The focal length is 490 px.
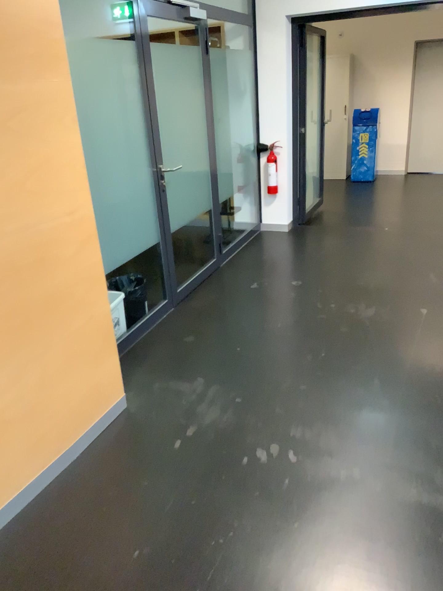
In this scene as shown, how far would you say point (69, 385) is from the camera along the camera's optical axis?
211cm

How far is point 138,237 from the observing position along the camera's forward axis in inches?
125

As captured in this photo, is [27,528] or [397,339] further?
[397,339]

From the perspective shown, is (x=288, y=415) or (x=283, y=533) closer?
(x=283, y=533)

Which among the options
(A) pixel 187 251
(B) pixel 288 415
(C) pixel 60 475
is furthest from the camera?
(A) pixel 187 251

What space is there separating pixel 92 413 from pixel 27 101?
4.48ft

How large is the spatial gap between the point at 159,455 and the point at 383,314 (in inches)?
74.0

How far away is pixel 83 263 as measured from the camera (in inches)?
83.9

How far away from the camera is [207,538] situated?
1.72m

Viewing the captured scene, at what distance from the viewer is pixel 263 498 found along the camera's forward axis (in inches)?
74.6

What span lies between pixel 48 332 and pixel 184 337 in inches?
52.5

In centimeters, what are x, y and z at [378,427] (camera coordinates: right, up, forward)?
(72, -63, 225)

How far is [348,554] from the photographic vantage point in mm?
1639

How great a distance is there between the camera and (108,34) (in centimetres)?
269

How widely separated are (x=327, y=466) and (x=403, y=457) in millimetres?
326

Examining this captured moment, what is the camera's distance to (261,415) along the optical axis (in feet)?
7.87

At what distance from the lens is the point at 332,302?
3.56 meters

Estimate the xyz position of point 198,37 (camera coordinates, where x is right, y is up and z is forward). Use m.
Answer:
(-0.17, 1.92, 3.75)

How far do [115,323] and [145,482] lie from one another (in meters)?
1.33

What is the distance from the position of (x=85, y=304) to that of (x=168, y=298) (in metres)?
1.39

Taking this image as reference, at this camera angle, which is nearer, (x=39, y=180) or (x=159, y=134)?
(x=39, y=180)

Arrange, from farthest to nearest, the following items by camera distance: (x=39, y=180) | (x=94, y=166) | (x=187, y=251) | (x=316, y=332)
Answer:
(x=187, y=251) > (x=316, y=332) > (x=94, y=166) > (x=39, y=180)

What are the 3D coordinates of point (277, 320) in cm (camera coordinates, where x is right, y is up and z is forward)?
(38, -22, 333)
